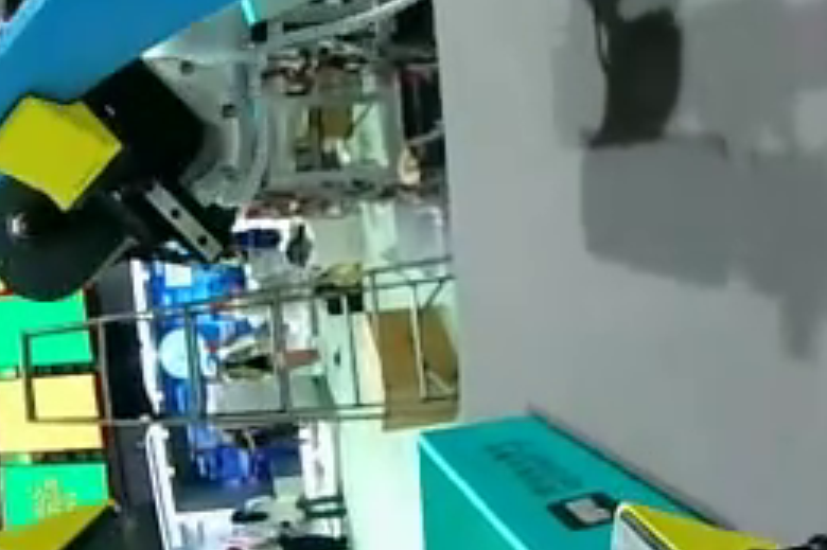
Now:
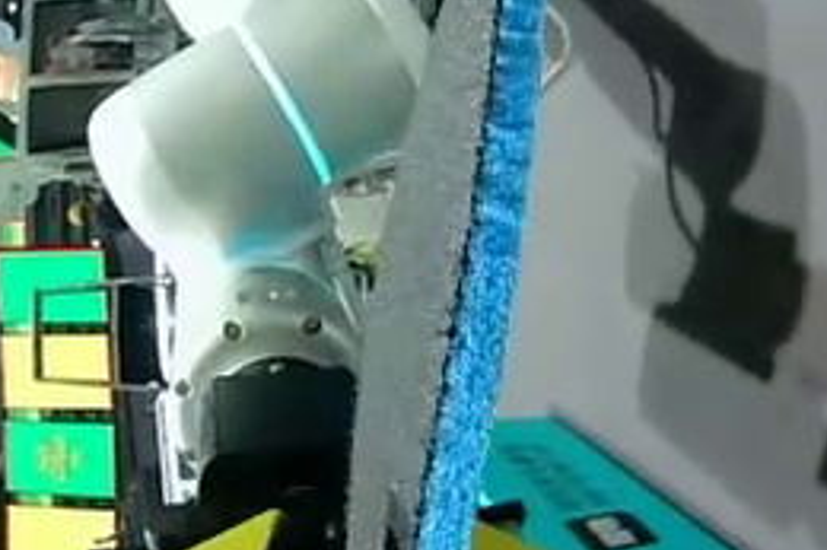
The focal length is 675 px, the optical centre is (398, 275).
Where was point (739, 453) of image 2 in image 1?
[697, 427]
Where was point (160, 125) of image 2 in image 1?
moved
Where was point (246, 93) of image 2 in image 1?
moved
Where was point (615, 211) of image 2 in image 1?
[570, 217]
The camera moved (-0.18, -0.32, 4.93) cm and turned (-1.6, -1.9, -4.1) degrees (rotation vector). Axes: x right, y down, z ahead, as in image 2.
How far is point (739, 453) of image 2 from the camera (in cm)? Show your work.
In image 1: (697, 427)
Lens distortion: too large to triangulate
Estimated depth ~ 40.4 cm
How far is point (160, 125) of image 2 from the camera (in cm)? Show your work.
In image 1: it moved, so can't triangulate
Estimated depth ~ 29.3 cm
